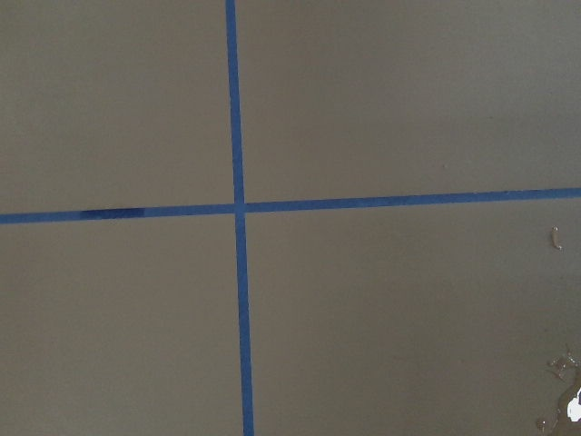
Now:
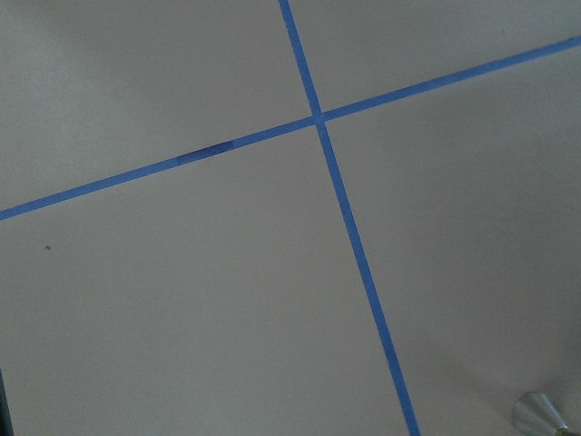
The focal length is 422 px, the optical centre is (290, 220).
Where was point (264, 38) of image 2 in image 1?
[204, 109]
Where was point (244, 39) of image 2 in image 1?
[183, 104]
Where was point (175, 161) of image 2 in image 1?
[78, 214]
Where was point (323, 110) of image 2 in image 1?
[246, 201]
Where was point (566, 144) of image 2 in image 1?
[474, 297]
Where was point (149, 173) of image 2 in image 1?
[47, 220]
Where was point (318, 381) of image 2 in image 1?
out of view
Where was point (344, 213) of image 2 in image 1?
[241, 313]
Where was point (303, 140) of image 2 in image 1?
[218, 226]
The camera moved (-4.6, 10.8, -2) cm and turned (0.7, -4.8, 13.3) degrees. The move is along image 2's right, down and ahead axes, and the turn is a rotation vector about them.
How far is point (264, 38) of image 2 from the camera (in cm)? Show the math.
Same point in image 1: (204, 109)
Lens distortion: small
Corrected for the turn = (204, 109) rotated by (-0.7, 4.8, -13.3) degrees = (218, 134)
Parallax in y = 134 - 38 = 96 px
Pixels from centre = 134 - 220 = -86 px
Depth = (focal length · move down - pixels from centre · move ahead) / parallax = (422 · 10.8 - (-86) · (-2)) / 96 = (4557.6 - 172) / 96 = 4385.6 / 96 = 45.7 cm
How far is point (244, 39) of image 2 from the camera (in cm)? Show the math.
Same point in image 1: (183, 104)
Lens distortion: small
Corrected for the turn = (183, 104) rotated by (-0.7, 4.8, -13.3) degrees = (197, 135)
Parallax in y = 135 - 39 = 96 px
Pixels from centre = 135 - 220 = -85 px
Depth = (focal length · move down - pixels from centre · move ahead) / parallax = (422 · 10.8 - (-85) · (-2)) / 96 = (4557.6 - 170) / 96 = 4387.6 / 96 = 45.7 cm
